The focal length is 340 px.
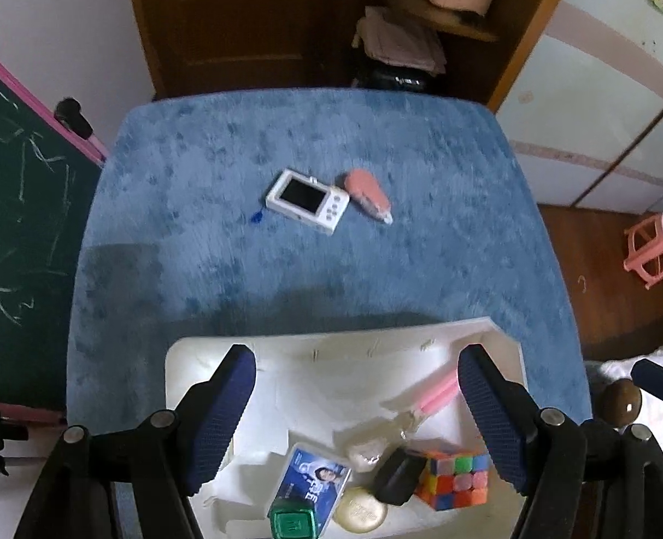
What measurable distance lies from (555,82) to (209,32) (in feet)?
4.177

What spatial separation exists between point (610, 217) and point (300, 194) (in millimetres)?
1825

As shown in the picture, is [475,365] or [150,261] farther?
[150,261]

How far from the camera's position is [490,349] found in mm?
308

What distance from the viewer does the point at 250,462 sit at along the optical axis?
289 millimetres

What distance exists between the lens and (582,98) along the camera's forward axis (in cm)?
71.0

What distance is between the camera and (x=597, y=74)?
0.612 metres

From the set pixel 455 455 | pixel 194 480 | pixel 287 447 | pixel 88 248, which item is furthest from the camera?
pixel 88 248

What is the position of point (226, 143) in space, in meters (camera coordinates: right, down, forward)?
(-0.151, -0.176, 0.436)

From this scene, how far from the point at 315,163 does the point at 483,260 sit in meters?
0.254

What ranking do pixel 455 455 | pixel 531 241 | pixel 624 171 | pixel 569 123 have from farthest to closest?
pixel 624 171
pixel 569 123
pixel 531 241
pixel 455 455

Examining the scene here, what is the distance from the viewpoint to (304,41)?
1162 millimetres

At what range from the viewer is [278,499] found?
9.63 inches

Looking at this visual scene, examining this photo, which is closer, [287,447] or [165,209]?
[287,447]

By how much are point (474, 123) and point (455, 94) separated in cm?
53.4

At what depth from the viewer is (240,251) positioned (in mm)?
375

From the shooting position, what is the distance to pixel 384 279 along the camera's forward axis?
14.85 inches

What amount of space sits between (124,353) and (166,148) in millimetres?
288

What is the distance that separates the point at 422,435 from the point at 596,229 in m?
1.620

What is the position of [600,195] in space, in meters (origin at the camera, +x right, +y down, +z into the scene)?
(1.297, -0.353, 1.214)

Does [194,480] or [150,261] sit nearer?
[194,480]

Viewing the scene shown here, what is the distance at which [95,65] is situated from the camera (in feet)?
2.482

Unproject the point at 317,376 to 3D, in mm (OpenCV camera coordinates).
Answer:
(-15, 108, 329)
